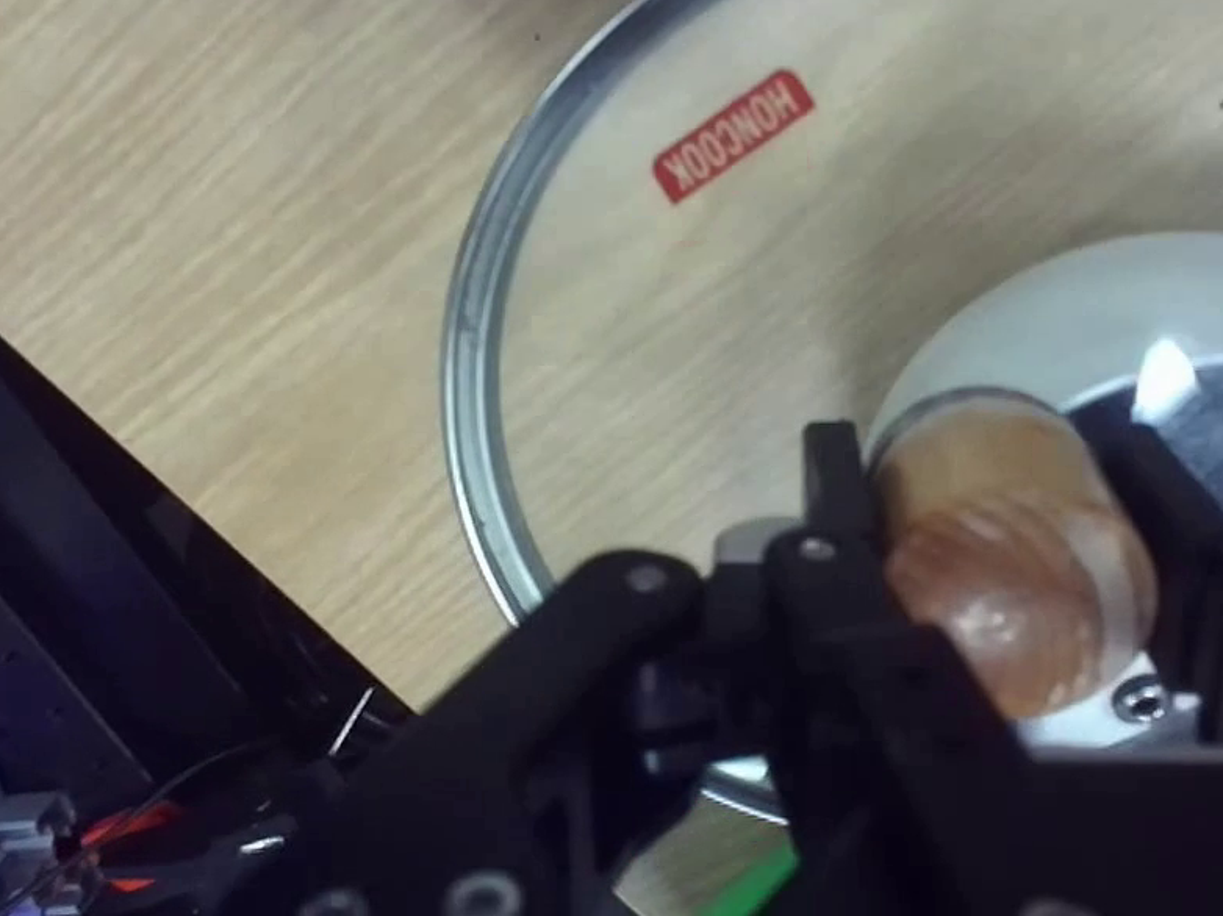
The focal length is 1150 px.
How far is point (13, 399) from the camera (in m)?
0.358
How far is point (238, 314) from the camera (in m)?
0.317
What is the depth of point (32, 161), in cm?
30.2
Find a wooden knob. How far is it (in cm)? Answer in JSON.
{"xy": [1022, 569], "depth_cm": 12.8}
